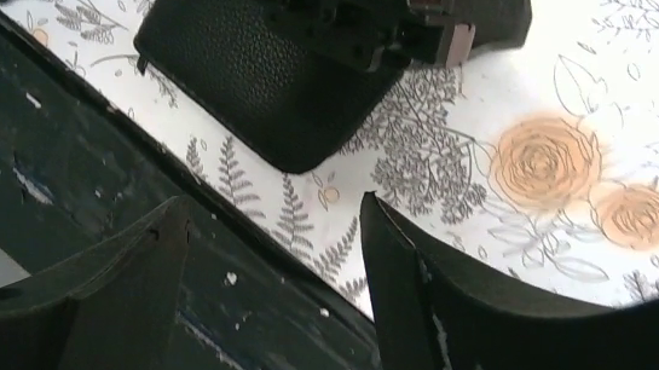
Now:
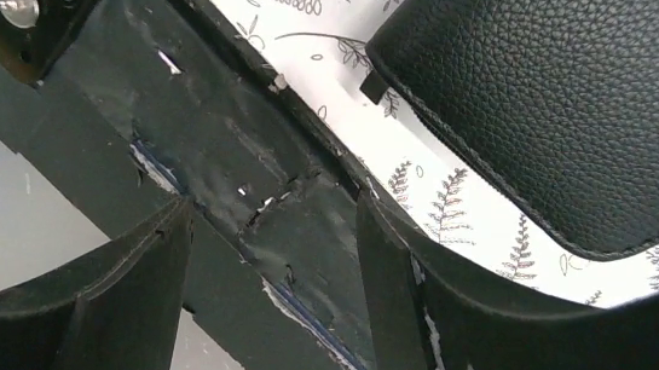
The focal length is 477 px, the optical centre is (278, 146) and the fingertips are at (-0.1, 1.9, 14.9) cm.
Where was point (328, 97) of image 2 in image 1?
[132, 101]
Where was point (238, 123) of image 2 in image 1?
[85, 137]
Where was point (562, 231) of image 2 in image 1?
[277, 158]
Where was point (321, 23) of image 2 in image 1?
[115, 49]
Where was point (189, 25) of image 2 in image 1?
[41, 70]
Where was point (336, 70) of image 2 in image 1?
[132, 80]
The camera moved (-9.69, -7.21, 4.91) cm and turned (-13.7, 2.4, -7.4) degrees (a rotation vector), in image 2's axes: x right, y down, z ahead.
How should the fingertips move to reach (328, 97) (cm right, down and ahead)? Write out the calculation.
In image 1: (132, 101)
Lens distortion: small
Without the rotation = (132, 101) rotated by (13.7, -2.4, 7.4) degrees = (116, -42)
Shift in x = 116 - 328 = -212 px
Pixels from centre = 116 - 278 = -162 px
Depth = (focal length × move right - pixels from centre × move ahead) / shift = (477 × (-9.69) - (-162) × 4.91) / (-212) = (-4622.13 - (-795.42)) / (-212) = -3826.71 / (-212) = 18.1 cm
Right of the camera = (x - centre x) × depth / focal length = (328 - 278) × 18.1 / 477 = 1.9 cm
Down from the camera = (y - centre y) × depth / focal length = (97 - 146) × 18.1 / 477 = -1.9 cm
From the fingertips = (right, down, depth) - fingertips = (1.9, -1.9, 18.1) - (-0.1, 1.9, 14.9) = (2.0, -3.8, 3.2) cm
Between the fingers? no
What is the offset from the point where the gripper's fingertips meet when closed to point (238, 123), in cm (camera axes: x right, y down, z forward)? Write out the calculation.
In image 1: (85, 137)
Lens distortion: small
Without the rotation = (85, 137) rotated by (13.7, -2.4, 7.4) degrees = (63, -9)
Shift in x = 63 - 238 = -175 px
Pixels from centre = 63 - 278 = -215 px
Depth = (focal length × move right - pixels from centre × move ahead) / shift = (477 × (-9.69) - (-215) × 4.91) / (-175) = (-4622.13 - (-1055.65)) / (-175) = -3566.48 / (-175) = 20.4 cm
Right of the camera = (x - centre x) × depth / focal length = (238 - 278) × 20.4 / 477 = -1.7 cm
Down from the camera = (y - centre y) × depth / focal length = (123 - 146) × 20.4 / 477 = -1.0 cm
From the fingertips = (right, down, depth) - fingertips = (-1.7, -1.0, 20.4) - (-0.1, 1.9, 14.9) = (-1.6, -2.9, 5.5) cm
Between the fingers? no
